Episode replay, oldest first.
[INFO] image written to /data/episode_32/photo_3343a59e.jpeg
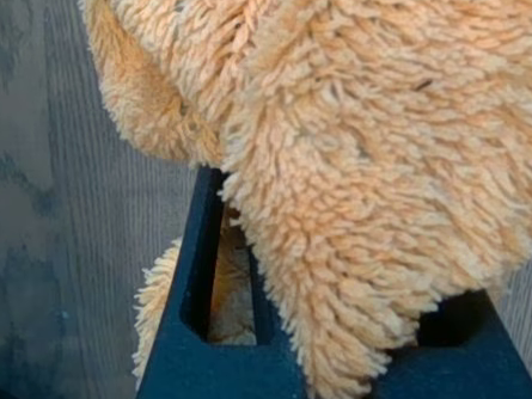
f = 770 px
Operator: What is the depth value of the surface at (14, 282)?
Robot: 50.0 centimetres
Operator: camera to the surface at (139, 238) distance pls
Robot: 48.2 centimetres
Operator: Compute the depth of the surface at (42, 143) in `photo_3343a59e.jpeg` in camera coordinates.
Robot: 44.9 centimetres
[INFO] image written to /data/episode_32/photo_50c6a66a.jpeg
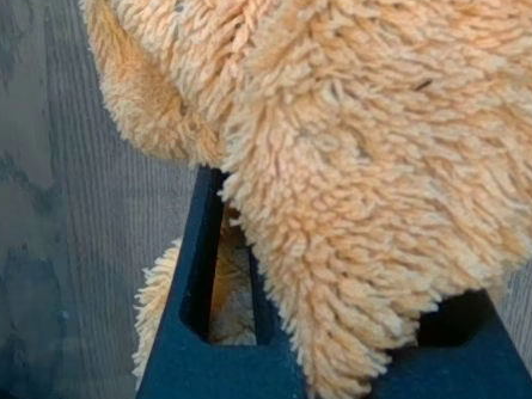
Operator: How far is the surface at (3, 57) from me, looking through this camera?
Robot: 42.2 centimetres
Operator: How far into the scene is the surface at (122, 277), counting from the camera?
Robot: 49.8 centimetres
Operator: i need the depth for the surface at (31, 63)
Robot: 42.4 centimetres
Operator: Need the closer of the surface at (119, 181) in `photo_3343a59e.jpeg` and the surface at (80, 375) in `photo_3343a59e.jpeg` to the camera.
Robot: The surface at (119, 181) in `photo_3343a59e.jpeg`
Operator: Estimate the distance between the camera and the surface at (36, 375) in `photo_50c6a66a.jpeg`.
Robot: 54.0 centimetres
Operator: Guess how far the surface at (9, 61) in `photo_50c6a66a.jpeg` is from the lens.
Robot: 42.3 centimetres
